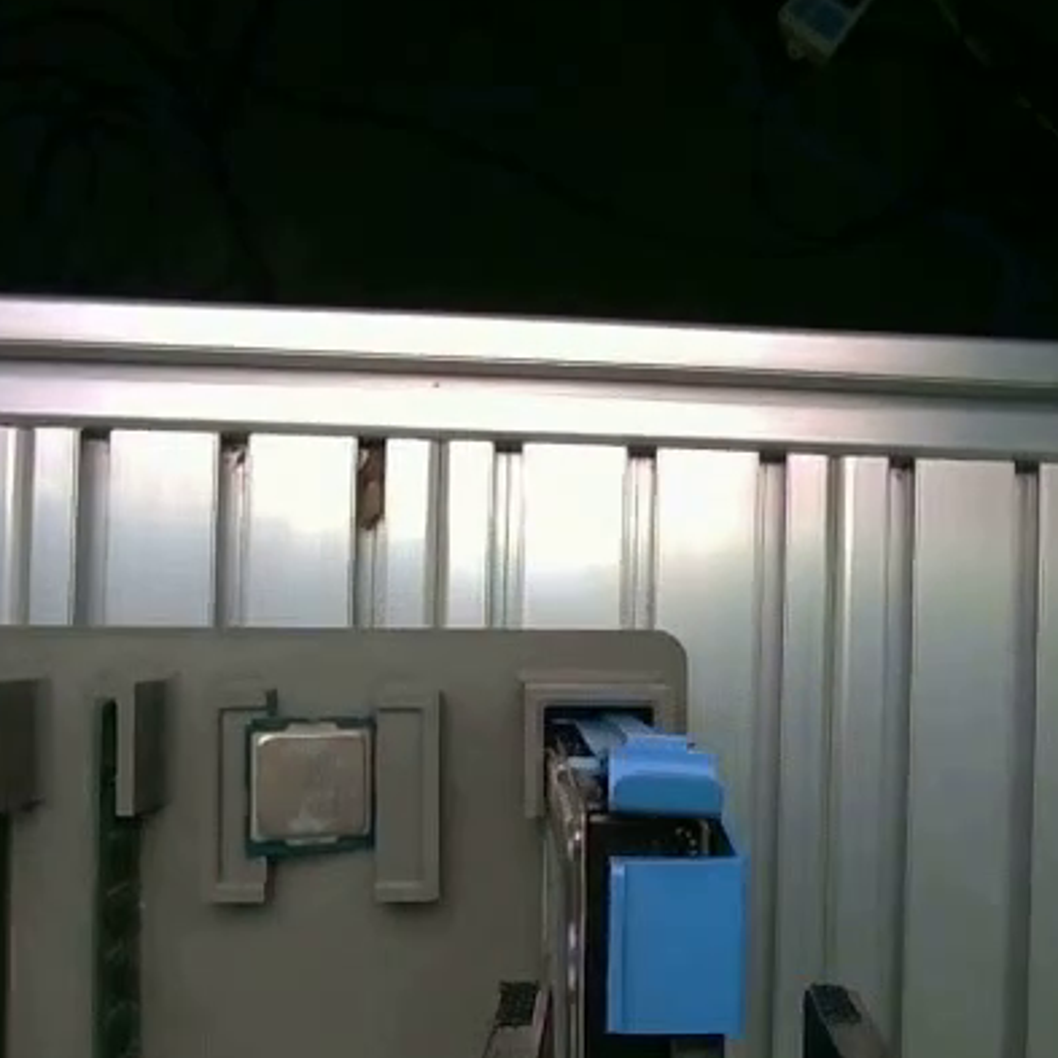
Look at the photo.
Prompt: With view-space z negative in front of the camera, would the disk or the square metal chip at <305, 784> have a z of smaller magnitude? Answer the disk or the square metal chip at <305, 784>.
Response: The disk.

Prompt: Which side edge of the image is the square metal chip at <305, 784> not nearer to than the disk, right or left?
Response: Right.

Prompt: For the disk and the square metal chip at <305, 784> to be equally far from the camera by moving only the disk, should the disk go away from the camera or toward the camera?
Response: Away from the camera.

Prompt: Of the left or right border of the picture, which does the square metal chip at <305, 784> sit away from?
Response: Right.

